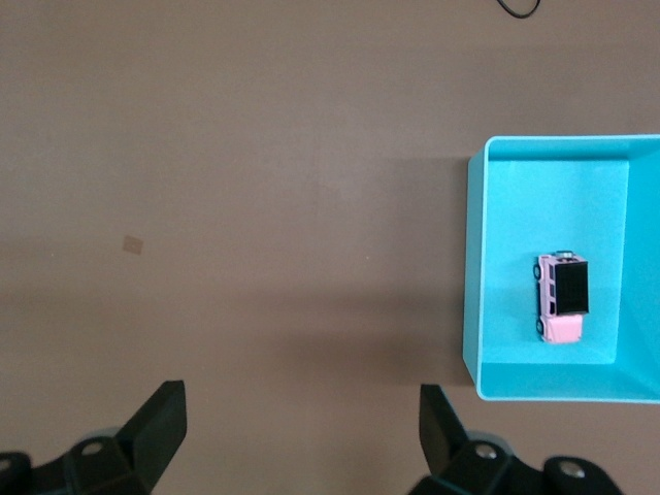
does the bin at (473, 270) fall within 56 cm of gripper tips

Yes

